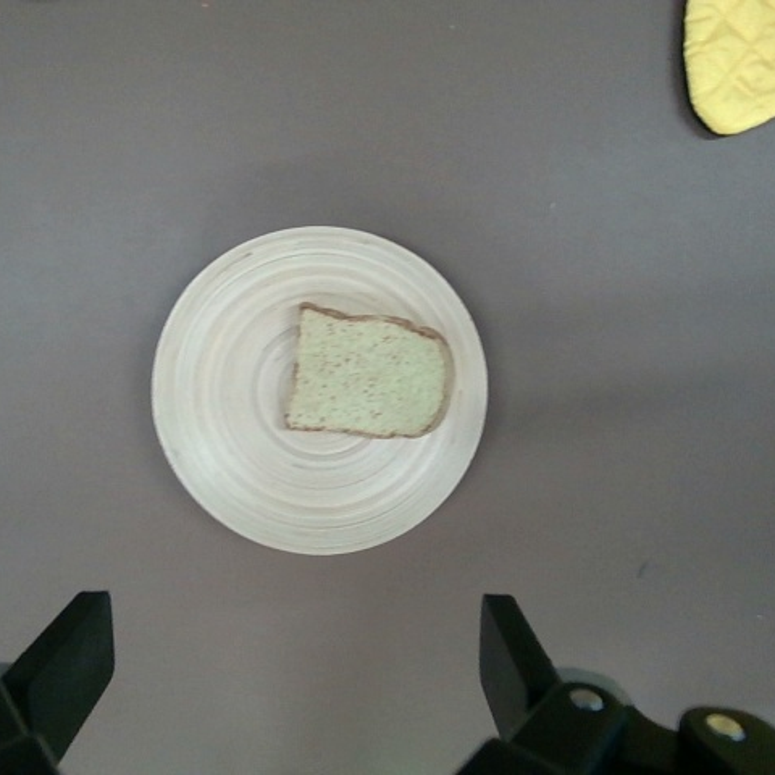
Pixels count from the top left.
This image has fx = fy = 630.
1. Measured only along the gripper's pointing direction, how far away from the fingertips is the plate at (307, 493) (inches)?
16.9
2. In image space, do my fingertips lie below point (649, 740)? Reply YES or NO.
NO.
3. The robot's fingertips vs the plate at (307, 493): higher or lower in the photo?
Lower.
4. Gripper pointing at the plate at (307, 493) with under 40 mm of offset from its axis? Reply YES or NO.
NO.
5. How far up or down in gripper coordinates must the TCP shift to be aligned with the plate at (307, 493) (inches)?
down 2.8
